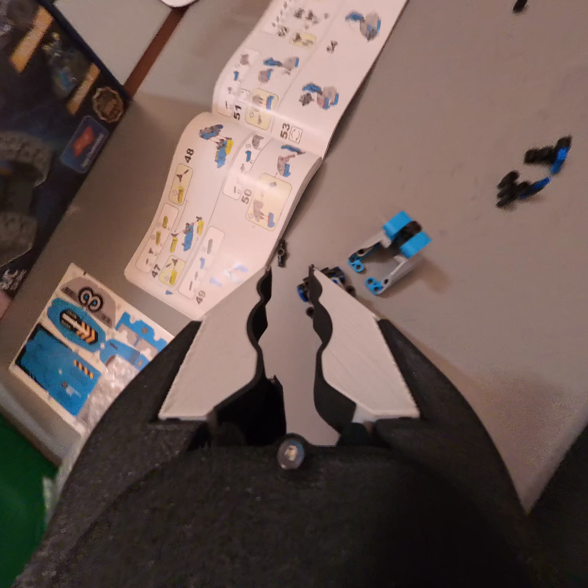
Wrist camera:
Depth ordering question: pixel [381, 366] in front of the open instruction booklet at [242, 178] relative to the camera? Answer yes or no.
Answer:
Yes
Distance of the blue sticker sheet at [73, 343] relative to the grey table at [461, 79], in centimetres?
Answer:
44.2 cm
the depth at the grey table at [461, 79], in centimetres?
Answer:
21.4 cm
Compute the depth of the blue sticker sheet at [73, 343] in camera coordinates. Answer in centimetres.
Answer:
25.3 cm
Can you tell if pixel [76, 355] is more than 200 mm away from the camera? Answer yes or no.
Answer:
Yes
